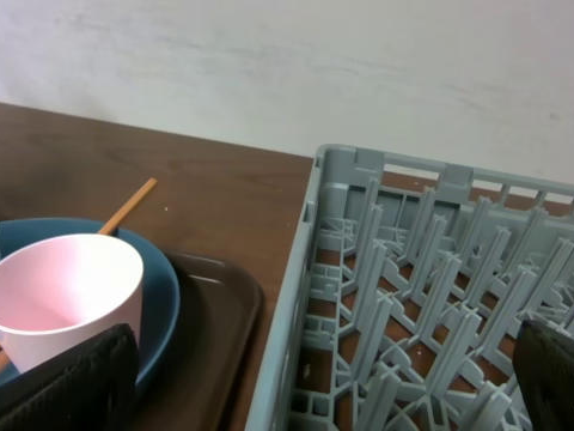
For the white-pink cup near column 57, row 293 versus the grey dishwasher rack near column 477, row 275, the item nearer the tool tip is the white-pink cup.
